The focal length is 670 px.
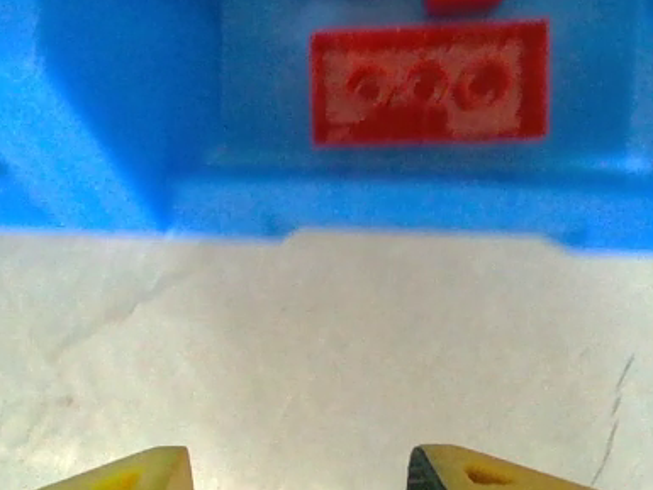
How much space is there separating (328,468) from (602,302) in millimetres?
106

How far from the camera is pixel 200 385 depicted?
232 mm

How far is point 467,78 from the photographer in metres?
0.18

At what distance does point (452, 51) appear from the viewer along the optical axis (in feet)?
0.60

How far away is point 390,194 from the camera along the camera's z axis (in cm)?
16.1

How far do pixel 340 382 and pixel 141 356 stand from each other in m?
0.07

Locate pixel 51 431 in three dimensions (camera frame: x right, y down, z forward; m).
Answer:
(-0.101, 0.069, 0.241)

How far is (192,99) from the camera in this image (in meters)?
0.18

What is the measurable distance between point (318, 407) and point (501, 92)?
0.12 metres

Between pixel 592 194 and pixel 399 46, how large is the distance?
2.62 inches

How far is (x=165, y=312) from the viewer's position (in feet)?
0.75

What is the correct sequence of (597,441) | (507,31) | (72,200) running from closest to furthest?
1. (72,200)
2. (507,31)
3. (597,441)

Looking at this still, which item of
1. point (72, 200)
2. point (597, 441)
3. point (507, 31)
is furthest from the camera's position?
point (597, 441)

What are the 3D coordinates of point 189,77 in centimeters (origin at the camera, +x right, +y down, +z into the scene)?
(-3.8, -4.6, 17.9)

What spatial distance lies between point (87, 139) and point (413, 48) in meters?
0.10

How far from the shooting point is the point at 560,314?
21.6cm

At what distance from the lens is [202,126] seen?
193mm

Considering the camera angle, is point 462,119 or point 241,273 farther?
point 241,273

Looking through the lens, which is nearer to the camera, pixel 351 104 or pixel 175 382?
pixel 351 104

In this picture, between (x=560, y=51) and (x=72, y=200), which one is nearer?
(x=72, y=200)

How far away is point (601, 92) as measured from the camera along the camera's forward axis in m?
0.20

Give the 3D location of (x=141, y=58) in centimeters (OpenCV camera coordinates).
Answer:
(-4.2, -4.2, 14.7)

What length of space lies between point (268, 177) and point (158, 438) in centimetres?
12.1
